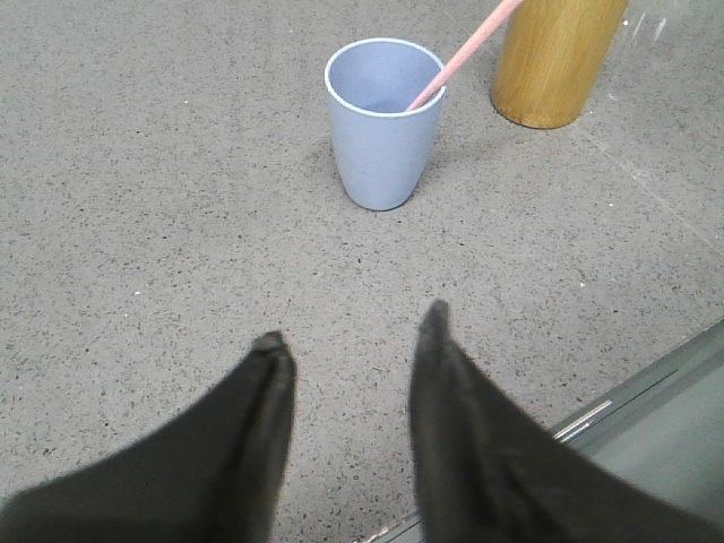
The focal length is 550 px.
Q: How far does the chopstick located at [463, 54] sit from pixel [215, 119]? No need to be exact.
A: ~10 inches.
Q: depth of pixel [552, 255] relative to the cup located at [384, 123], how much more
No need to be exact.
A: ~3 inches.
Q: what's the real distance the cup located at [384, 123] to pixel [465, 296]
No need to be exact.
A: ~5 inches.
Q: Which of these two is further from the camera: pixel [43, 257], the chopstick located at [463, 54]?
A: Pixel [43, 257].
Q: Is the camera closer to pixel [215, 119] than to pixel [267, 413]? Reply YES or NO.
A: NO.
Q: What is the depth value of pixel [372, 143]? No need to be exact.
A: ~14 inches.
Q: Report the depth value at pixel [465, 296]. No need to be exact.
A: ~15 inches.
